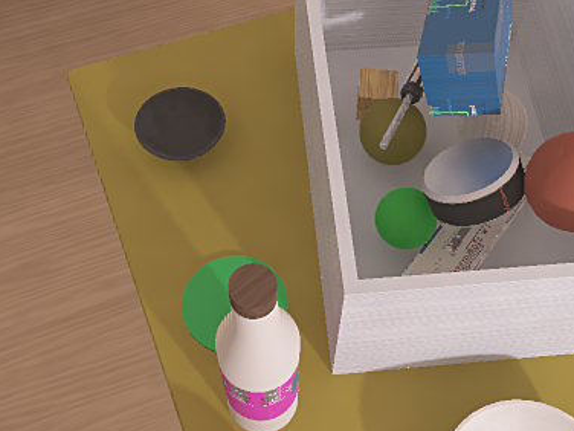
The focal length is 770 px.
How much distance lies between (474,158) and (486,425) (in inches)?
8.76

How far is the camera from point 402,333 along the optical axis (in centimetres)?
60.8

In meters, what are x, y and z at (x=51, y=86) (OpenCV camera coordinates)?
(-0.533, -0.292, 1.774)

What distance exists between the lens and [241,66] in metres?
0.855

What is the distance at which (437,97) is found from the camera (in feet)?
2.150

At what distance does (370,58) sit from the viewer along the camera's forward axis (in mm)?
857

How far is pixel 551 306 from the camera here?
23.02 inches

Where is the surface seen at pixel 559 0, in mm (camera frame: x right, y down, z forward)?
(263, -207, 738)

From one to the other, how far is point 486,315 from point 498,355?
102mm

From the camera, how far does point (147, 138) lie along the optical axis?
2.595ft

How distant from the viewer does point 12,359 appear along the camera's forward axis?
1.451m

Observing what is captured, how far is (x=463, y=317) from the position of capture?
1.929 feet
